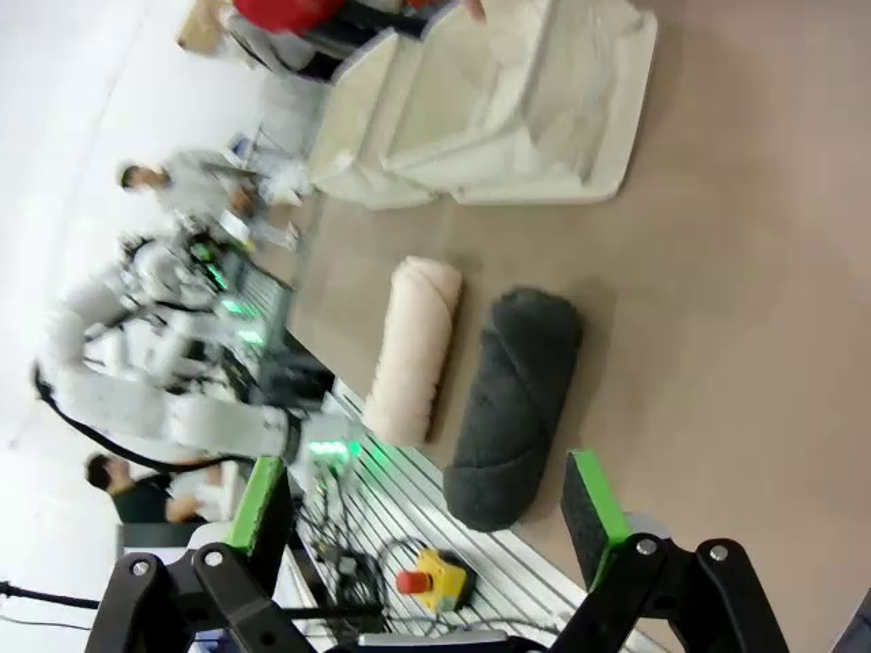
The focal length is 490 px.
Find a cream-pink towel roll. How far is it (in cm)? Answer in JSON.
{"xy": [425, 293], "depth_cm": 54.4}
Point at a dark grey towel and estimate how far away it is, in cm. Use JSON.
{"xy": [531, 336], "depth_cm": 37.4}
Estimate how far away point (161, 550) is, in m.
1.099
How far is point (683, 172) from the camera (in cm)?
34.9
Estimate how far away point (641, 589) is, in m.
0.080
